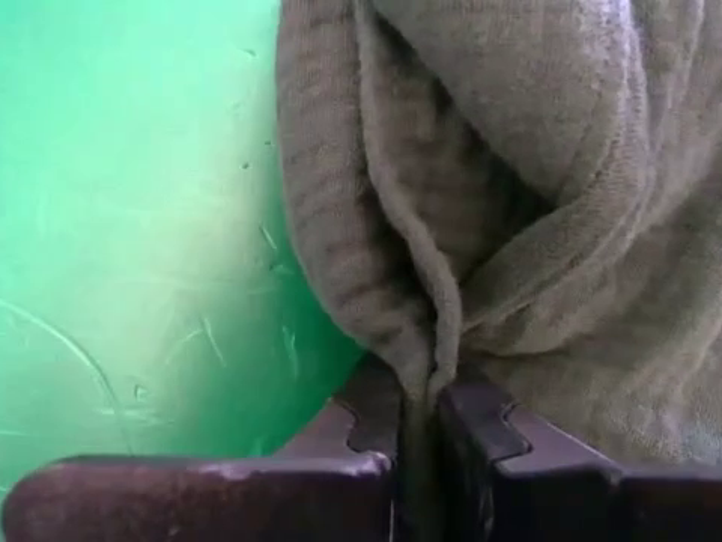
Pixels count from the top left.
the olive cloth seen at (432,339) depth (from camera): 9.6 cm
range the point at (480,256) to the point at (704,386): 7.3 cm
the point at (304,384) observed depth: 11.1 cm
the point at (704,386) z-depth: 12.8 cm
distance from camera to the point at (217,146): 11.4 cm
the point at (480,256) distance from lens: 11.2 cm
